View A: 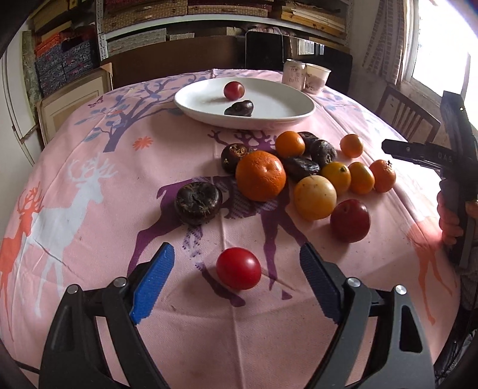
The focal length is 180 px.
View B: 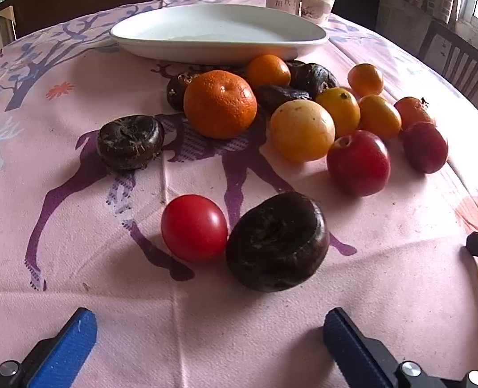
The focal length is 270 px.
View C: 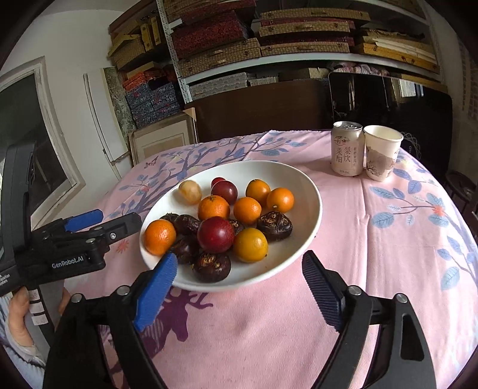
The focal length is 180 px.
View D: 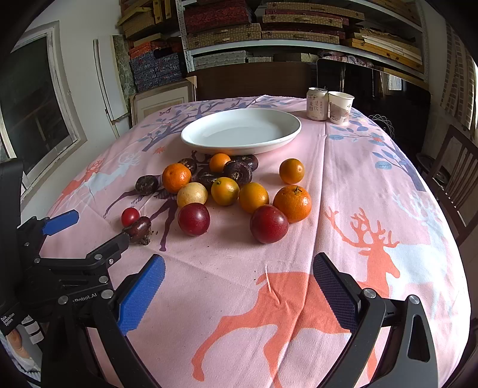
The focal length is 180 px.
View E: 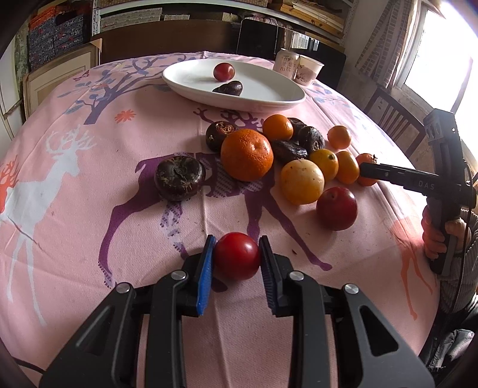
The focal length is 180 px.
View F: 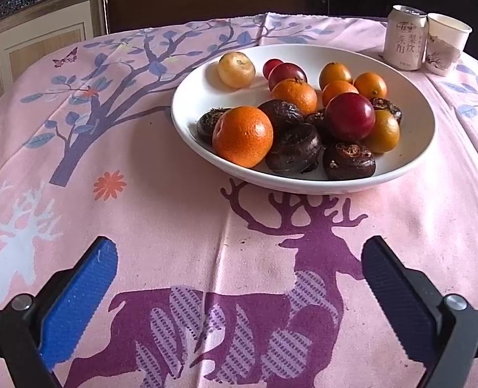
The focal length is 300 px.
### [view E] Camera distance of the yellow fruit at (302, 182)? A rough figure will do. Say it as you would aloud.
fourteen centimetres

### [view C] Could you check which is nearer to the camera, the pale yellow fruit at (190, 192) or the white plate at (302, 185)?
the white plate

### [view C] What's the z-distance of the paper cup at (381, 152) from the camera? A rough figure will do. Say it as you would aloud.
twenty-two centimetres

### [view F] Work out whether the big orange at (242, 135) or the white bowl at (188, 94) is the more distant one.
the white bowl

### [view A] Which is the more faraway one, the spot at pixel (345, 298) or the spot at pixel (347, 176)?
the spot at pixel (347, 176)

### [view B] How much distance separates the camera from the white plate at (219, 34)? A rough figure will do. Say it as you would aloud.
thirty-two centimetres

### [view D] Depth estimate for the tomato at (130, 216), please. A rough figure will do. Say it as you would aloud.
twenty-two centimetres

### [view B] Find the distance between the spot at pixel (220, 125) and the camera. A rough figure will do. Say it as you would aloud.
sixteen centimetres

